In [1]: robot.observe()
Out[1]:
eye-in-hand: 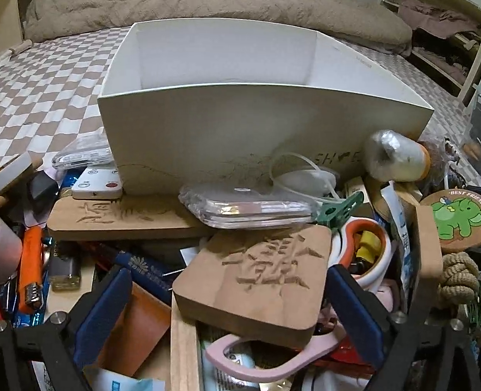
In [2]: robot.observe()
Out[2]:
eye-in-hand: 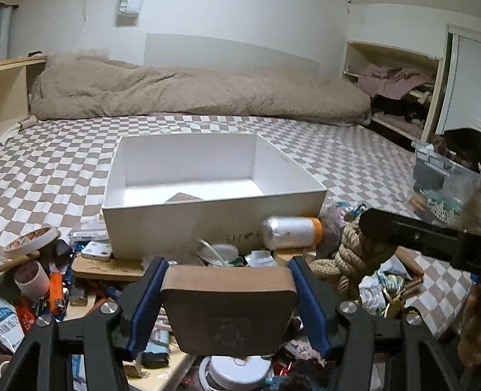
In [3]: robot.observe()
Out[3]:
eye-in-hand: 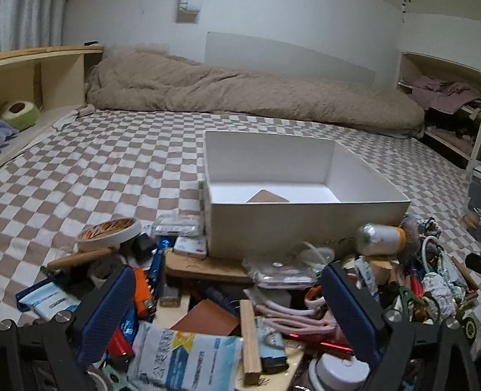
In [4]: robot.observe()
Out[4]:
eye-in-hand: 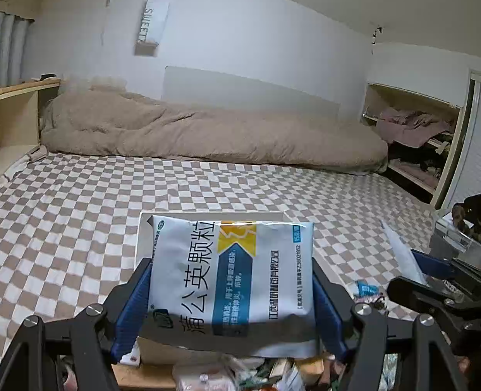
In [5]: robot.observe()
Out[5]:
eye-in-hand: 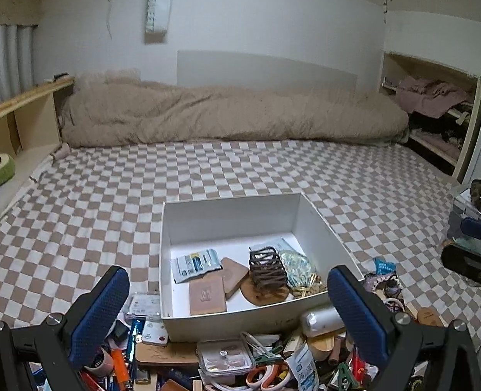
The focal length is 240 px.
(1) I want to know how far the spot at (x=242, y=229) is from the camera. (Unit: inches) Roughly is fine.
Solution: 21 inches
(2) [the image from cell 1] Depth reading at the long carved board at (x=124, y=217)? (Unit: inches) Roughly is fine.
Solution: 5 inches
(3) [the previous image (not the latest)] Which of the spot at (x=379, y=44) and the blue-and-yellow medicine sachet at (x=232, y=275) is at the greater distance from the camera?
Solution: the spot at (x=379, y=44)
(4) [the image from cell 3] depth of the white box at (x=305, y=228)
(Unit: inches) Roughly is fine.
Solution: 11 inches
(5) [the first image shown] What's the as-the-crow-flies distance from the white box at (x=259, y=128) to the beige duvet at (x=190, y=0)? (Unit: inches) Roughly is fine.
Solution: 35 inches
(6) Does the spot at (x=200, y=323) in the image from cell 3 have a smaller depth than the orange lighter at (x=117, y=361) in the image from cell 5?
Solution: yes
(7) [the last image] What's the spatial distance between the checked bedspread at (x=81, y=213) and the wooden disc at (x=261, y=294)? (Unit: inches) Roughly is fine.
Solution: 20 inches
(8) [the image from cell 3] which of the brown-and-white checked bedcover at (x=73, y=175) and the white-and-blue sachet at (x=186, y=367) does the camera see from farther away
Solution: the brown-and-white checked bedcover
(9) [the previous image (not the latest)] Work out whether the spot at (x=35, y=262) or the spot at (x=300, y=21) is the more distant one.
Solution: the spot at (x=300, y=21)
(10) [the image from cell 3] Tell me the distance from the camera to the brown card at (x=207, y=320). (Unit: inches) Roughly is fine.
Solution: 8 inches
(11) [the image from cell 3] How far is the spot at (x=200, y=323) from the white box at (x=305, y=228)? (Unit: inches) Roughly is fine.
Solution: 6 inches
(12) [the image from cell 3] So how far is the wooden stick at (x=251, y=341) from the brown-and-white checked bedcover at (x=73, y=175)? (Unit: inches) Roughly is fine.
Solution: 19 inches
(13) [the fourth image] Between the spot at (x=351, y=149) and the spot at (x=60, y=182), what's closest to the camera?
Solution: the spot at (x=60, y=182)
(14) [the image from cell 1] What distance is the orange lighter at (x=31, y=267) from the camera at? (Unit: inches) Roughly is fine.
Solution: 4 inches
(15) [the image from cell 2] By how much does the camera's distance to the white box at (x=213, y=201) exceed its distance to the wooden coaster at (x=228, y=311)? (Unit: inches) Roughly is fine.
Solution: 7 inches
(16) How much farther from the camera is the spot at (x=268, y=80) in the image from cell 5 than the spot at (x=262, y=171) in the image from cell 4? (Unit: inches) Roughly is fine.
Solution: 7 inches
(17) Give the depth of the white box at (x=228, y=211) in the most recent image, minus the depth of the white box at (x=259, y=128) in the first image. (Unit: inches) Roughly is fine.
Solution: 14 inches
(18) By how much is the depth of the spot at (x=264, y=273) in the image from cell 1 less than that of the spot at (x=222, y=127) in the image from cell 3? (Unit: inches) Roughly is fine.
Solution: 29 inches
